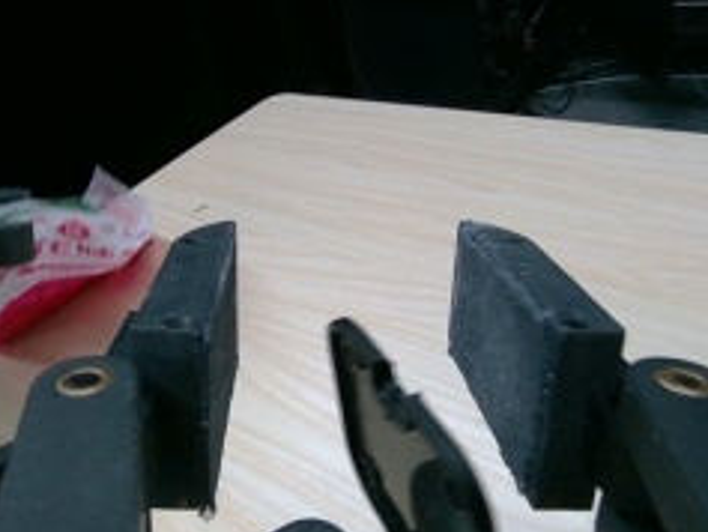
From this vantage point, how far off is the surface at (548, 171), in centimeters? Just the number. Answer: 50.2
From this vantage point, how far off is the surface at (144, 186), in centimeters? Just the number. Answer: 62.8
From this vantage point, how far off is the surface at (207, 100), in centimeters? Just the number. Answer: 143.7
From this vantage point, how far off is the surface at (503, 34), in centimeters? Just the number. Answer: 187.0
From this vantage point, how far off is the surface at (22, 270), in centimeters? Just the number. Answer: 34.6
From this vantage point, how far off is the surface at (667, 300), in centimeters? Just the number. Answer: 37.8
Camera-to-surface at (658, 288) range, in centimeters? Just the number. Answer: 38.7
